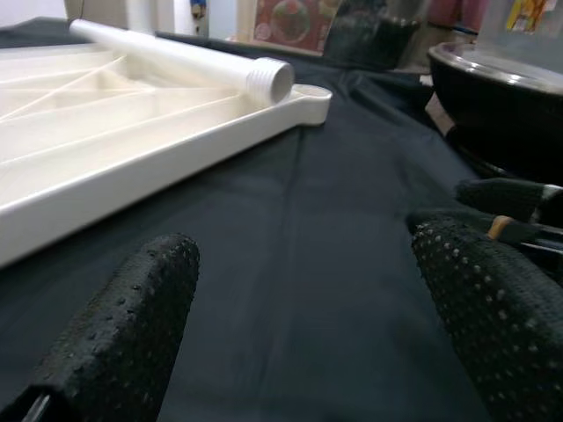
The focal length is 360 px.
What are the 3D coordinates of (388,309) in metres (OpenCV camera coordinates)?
(0.054, 0.051, 0.187)

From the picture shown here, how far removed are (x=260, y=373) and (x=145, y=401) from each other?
9.8 cm

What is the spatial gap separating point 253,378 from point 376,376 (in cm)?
5.3

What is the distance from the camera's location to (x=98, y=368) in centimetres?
5.5

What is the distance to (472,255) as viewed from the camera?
0.078 metres

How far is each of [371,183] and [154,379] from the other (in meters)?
0.251

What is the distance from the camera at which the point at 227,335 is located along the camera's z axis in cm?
16.8

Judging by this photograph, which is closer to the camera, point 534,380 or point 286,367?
point 534,380

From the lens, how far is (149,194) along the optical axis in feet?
0.750

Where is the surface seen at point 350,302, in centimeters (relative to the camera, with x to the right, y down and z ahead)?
(3.4, 4.8, 18.9)

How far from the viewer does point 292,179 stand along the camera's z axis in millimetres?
282

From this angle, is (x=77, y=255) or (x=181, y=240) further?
(x=77, y=255)

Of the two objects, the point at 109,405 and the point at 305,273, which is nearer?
the point at 109,405

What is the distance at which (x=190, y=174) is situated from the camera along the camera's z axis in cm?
25.4

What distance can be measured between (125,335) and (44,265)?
5.99 inches

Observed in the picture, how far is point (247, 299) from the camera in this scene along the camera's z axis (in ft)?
0.604

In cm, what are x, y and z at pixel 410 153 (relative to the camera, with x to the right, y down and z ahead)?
(12.2, -5.7, 35.0)

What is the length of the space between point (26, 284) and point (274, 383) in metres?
0.127

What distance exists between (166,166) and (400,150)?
0.229m

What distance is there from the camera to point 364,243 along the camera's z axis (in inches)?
9.06

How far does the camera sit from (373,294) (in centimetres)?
19.4

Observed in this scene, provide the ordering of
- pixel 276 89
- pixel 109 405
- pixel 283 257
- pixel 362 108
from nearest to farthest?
1. pixel 109 405
2. pixel 283 257
3. pixel 276 89
4. pixel 362 108

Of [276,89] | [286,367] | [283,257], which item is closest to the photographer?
[286,367]
